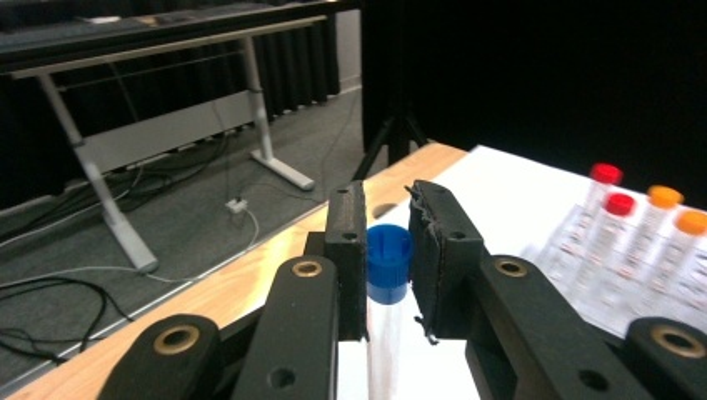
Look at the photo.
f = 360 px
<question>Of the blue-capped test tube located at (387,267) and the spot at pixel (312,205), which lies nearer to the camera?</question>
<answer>blue-capped test tube located at (387,267)</answer>
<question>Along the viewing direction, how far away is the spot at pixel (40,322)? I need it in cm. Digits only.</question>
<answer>114.5</answer>
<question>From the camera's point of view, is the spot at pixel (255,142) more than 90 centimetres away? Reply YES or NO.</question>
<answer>YES</answer>
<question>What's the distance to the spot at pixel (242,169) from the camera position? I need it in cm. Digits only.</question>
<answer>188.5</answer>
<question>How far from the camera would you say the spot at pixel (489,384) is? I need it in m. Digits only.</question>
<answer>0.065</answer>
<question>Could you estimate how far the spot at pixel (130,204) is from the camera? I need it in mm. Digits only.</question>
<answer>1659</answer>
